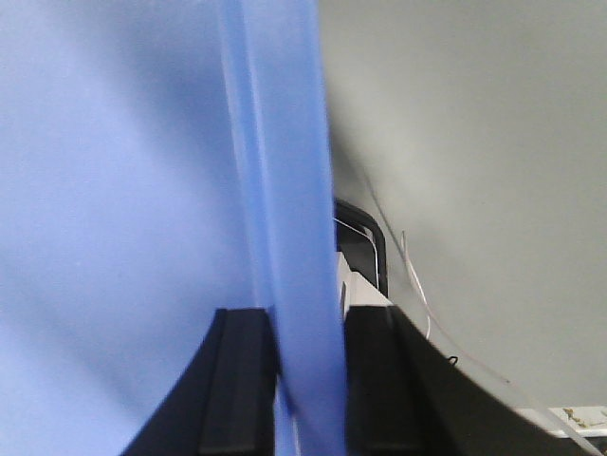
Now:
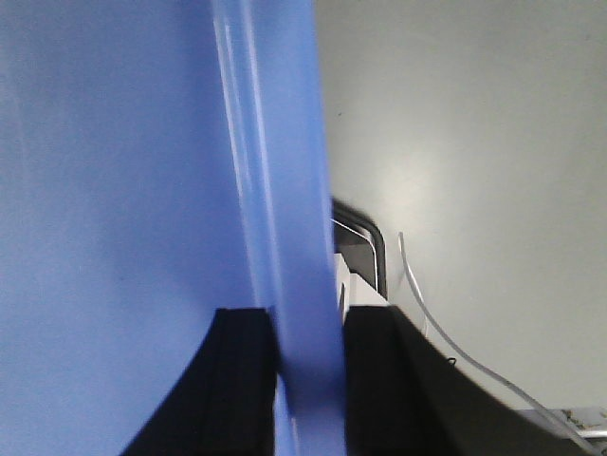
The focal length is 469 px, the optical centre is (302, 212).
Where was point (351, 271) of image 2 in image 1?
[352, 269]
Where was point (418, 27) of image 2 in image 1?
[420, 24]
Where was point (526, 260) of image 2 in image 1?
[528, 259]
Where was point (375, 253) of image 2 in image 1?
[375, 251]
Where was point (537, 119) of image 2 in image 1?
[539, 117]
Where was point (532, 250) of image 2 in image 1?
[534, 248]
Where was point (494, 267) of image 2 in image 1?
[496, 265]
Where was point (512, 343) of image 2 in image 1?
[513, 342]
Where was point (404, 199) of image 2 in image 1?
[405, 198]
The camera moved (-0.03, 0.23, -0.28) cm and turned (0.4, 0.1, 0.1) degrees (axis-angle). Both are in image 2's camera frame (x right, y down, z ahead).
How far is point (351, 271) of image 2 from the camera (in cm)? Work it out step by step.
In image 1: (352, 269)
Lens distortion: small
With the camera's turn undone = (352, 269) rotated by (-0.4, -0.1, -0.1) degrees = (351, 272)
Shift in y = 272 - 271 = 1 px, too small to triangulate
Depth ≈ 132.6 cm
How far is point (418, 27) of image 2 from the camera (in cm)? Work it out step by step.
In image 1: (420, 24)
Lens distortion: small
With the camera's turn undone = (420, 24) rotated by (-0.4, -0.1, -0.1) degrees = (418, 28)
Shift in y = 28 - 27 = 1 px, too small to triangulate
Depth ≈ 95.3 cm
